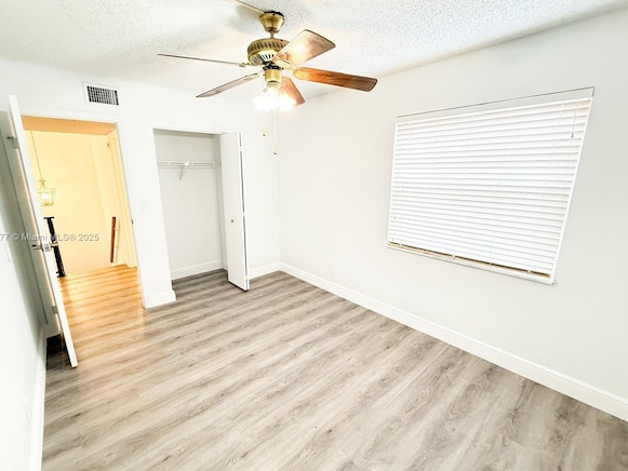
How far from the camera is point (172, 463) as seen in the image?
1.52 m

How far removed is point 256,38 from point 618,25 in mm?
2211

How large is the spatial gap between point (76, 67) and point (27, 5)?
1046 millimetres

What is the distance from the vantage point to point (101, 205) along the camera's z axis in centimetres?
504

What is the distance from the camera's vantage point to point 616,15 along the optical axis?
167 centimetres

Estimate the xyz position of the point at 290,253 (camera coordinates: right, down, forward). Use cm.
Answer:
(-39, 28, 433)

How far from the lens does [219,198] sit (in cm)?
446

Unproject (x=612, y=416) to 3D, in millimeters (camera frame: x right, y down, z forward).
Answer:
(1992, 1213, 1896)

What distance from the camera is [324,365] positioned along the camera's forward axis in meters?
2.33

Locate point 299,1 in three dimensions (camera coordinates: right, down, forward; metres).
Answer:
(-0.08, -1.31, 1.55)

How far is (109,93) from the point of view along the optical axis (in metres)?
2.71

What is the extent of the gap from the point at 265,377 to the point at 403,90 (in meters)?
2.83

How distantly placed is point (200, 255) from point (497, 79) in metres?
4.27

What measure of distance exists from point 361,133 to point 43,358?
366cm

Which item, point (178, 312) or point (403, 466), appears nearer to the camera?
point (403, 466)

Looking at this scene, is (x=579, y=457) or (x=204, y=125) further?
(x=204, y=125)

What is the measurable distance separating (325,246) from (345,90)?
74.3 inches

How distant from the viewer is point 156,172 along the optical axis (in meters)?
3.12

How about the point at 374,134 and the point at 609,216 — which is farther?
the point at 374,134

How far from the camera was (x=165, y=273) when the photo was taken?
11.0 ft

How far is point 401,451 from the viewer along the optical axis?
164 centimetres

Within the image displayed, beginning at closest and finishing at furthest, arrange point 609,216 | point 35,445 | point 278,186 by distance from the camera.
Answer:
1. point 35,445
2. point 609,216
3. point 278,186

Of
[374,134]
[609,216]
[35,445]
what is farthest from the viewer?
[374,134]
